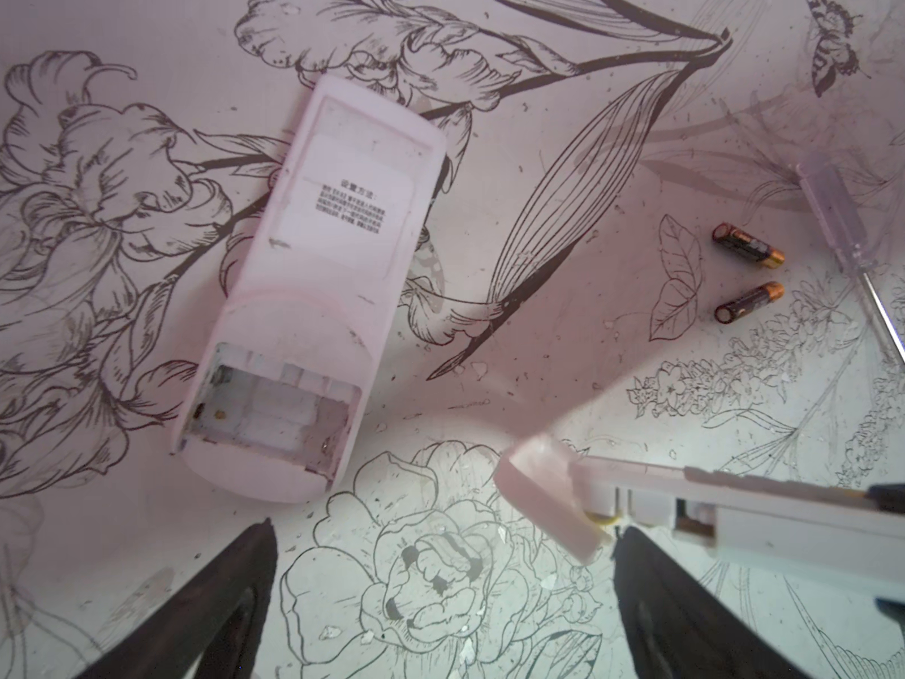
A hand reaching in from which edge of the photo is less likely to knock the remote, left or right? Right
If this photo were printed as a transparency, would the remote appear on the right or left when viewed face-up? Left
